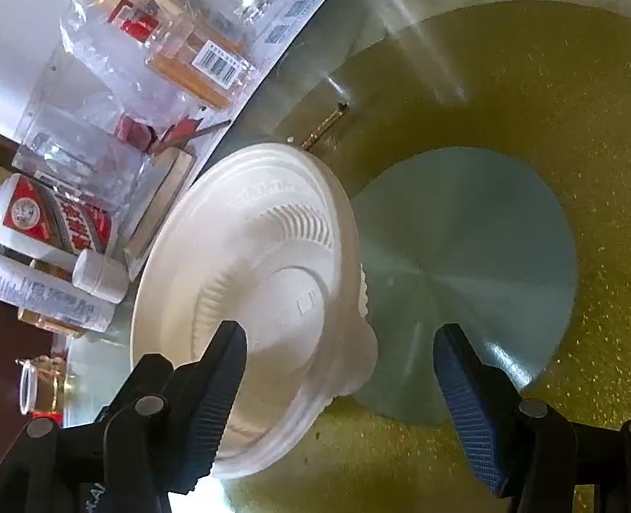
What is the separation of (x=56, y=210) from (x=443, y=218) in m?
0.387

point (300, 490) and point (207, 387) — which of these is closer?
point (207, 387)

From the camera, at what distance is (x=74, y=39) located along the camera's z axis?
25.3 cm

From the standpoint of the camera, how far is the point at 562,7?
14.3 cm

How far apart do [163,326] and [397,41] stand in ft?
0.711

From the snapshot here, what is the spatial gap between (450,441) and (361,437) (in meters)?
0.039

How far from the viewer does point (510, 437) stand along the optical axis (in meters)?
0.069

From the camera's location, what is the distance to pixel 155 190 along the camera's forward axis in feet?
1.040

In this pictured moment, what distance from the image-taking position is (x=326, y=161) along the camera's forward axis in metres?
0.213

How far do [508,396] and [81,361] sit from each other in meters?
0.477

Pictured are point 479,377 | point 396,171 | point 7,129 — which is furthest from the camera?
point 7,129

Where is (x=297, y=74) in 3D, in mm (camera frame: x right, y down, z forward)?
(-14, -132, 264)

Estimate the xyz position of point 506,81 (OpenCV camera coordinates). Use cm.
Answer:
(8.8, -8.0, 15.3)

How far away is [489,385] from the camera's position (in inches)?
3.31

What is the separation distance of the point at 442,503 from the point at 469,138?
0.492 ft

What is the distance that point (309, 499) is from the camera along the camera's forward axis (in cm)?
15.5

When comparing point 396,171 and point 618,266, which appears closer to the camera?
point 618,266

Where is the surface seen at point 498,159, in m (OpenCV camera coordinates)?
(0.075, -0.039, 0.146)

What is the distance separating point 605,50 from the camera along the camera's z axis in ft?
0.400

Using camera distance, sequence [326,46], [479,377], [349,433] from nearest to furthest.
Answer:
[479,377] → [349,433] → [326,46]

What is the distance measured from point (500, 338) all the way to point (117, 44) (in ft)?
1.124

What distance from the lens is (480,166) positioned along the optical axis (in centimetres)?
15.0

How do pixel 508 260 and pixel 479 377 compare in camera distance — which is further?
pixel 508 260
